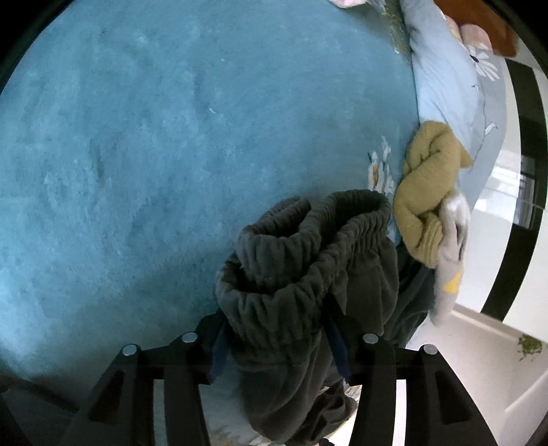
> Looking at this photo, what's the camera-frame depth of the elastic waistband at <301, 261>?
It's about 10.3 centimeters away.
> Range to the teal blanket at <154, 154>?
The depth is 8.8 centimeters.
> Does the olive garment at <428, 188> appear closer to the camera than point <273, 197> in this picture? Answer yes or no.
no
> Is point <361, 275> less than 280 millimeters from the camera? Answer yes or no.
yes
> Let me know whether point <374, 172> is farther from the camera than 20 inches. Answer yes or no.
no
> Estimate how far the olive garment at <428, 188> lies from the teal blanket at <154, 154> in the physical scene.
I'd say 33.6 centimeters.
